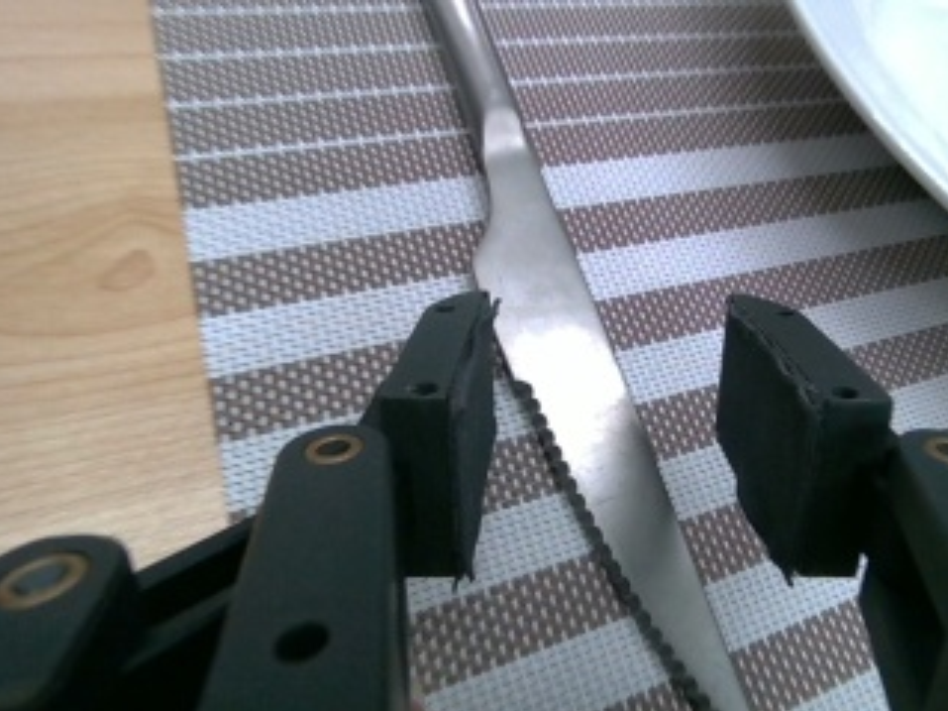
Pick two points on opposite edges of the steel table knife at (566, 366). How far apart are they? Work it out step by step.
Real size ≈ 2.0 cm
Endpoints: (515, 387), (612, 348)
Size in pixels = √((612 - 515)² + (387 - 348)²) = 105 px
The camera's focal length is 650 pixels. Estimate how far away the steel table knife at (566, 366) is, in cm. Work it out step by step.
Distance from the camera = focal length · real size / size in pixels = 650 · 2.0 / 105 = 12.4 cm
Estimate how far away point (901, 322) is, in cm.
14.7
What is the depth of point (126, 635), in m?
0.055
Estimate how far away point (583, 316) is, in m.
0.124
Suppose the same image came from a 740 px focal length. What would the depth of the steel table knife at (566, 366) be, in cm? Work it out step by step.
Distance from the camera = focal length · real size / size in pixels = 740 · 2.0 / 105 = 14.1 cm
